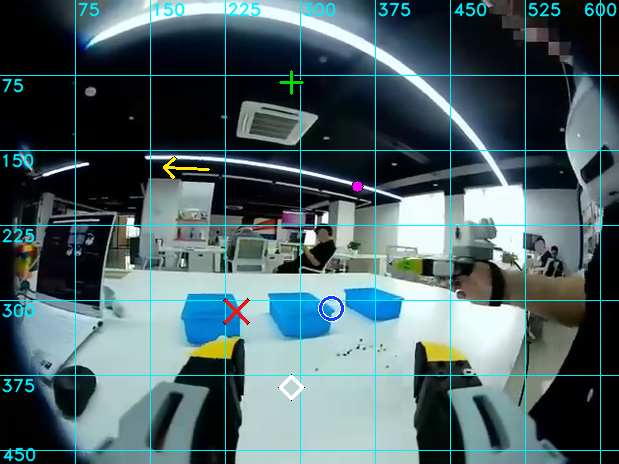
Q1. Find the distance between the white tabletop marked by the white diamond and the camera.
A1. Roughly 23 cm

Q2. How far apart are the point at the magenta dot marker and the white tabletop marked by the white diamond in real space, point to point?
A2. Roughly 456 cm

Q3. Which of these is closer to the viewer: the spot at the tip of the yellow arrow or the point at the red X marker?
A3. The point at the red X marker

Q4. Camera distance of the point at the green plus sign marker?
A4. Roughly 154 cm

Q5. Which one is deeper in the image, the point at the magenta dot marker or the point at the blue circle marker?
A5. The point at the magenta dot marker

